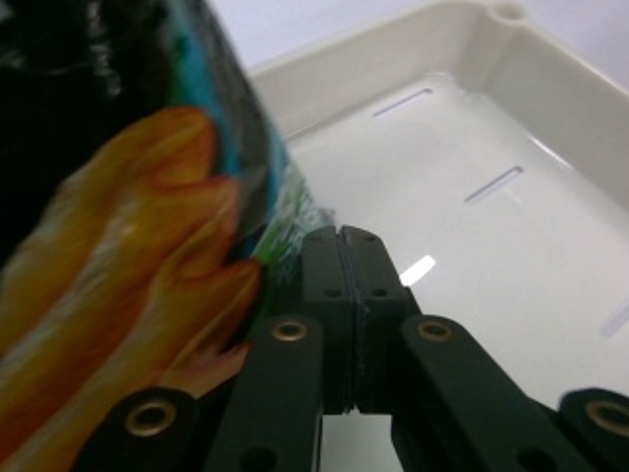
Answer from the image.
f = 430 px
The surface at (608,431) appears at a camera distance of 5.2 cm.
Relative to the camera, the surface at (362,439) sits at a depth of 12.6 cm.
From the lens, the surface at (458,101) is about 20.0 cm away.
The z-distance from the camera to the surface at (376,156) is 17.9 cm.
From the viewpoint of this photo, the surface at (199,364) is 7.7 cm away.
The depth of the surface at (303,105) is 16.8 cm.
Looking through the camera, the surface at (323,203) is about 16.4 cm away.
